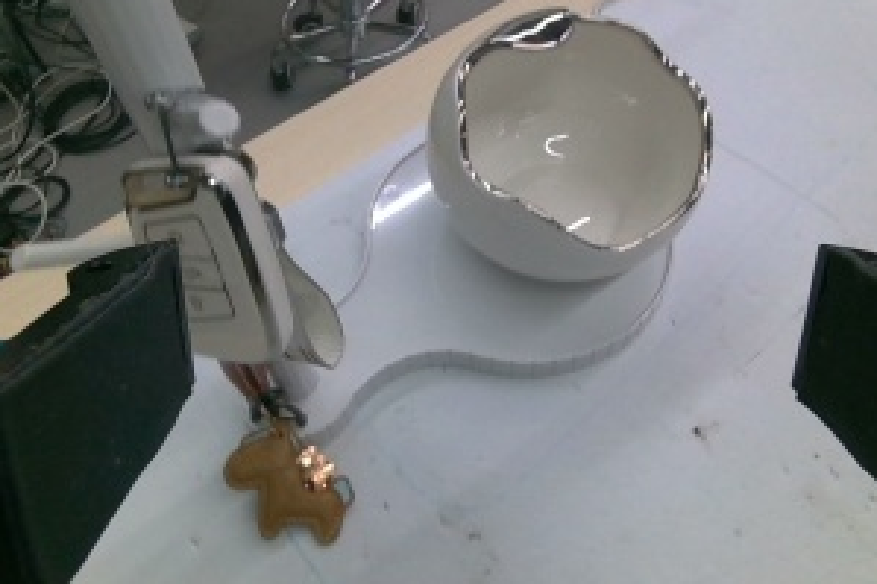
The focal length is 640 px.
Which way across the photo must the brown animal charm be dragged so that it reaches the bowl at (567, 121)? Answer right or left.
right
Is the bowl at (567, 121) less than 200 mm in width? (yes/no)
Yes
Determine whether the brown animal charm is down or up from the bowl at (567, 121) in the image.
down
